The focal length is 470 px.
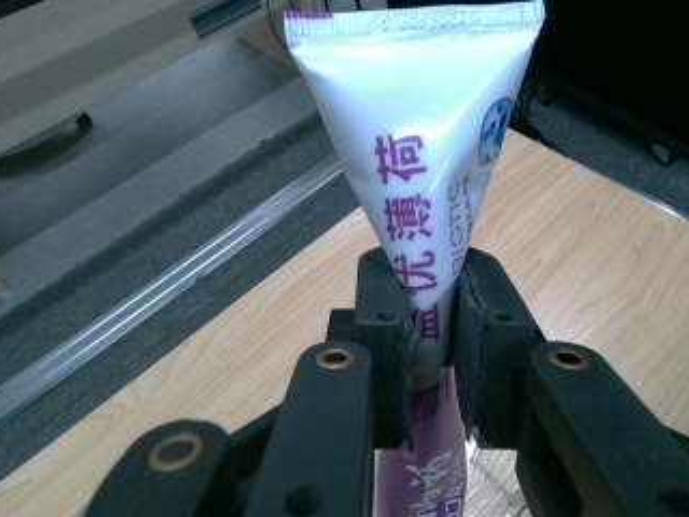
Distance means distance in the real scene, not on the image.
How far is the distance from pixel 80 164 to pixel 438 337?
174.0cm

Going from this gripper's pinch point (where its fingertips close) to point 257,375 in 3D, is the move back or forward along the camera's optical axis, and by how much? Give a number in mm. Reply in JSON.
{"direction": "forward", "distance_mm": 301}

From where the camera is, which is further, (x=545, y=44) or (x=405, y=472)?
(x=545, y=44)

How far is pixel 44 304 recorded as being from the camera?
1254 mm

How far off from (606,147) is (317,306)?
1.243 meters

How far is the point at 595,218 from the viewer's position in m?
0.457

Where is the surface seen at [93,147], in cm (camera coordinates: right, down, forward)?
(-83.3, -37.1, 161.4)

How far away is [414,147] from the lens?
76 mm

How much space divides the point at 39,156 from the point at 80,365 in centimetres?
85.4

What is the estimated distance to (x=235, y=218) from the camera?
4.407 ft

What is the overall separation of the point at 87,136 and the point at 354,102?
1851 mm

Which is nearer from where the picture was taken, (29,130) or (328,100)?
(328,100)

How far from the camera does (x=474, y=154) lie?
78 millimetres

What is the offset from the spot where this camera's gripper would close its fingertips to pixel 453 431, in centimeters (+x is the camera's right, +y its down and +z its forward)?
(0.8, 3.4, -0.3)

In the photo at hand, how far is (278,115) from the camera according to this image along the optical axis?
1588 millimetres

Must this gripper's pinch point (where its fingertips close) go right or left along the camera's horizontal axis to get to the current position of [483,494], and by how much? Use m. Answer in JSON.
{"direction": "right", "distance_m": 0.083}

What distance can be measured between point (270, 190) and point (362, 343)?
1346mm

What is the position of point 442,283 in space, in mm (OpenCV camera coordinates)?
(19, 5, 89)

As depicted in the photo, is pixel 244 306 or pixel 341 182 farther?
pixel 341 182

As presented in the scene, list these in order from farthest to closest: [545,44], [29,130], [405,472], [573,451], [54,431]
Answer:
[545,44], [29,130], [54,431], [405,472], [573,451]

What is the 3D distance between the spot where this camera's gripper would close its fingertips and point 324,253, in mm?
370

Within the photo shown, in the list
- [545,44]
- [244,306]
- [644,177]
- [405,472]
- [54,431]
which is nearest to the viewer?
[405,472]

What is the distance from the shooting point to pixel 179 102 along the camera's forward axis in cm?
170.6

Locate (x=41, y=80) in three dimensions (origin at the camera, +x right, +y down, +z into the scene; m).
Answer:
(-0.682, -0.403, 1.101)

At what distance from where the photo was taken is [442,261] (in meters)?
0.086

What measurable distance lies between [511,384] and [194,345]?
1.317 ft

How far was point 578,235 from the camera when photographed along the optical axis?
44.9cm
